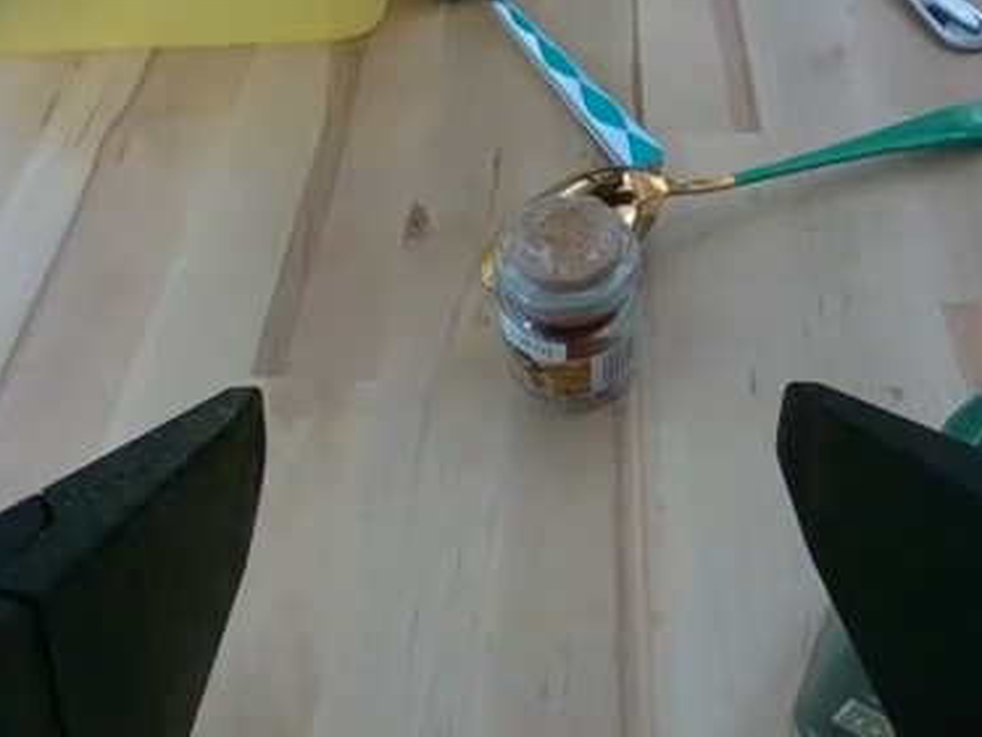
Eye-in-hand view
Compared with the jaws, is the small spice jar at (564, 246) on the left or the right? Right, I think.
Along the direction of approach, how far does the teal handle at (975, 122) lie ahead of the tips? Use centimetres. About 19.8 cm, forward only.
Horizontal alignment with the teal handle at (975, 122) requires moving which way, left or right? That's right.
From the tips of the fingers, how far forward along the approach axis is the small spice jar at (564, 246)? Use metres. Looks like 0.115 m.
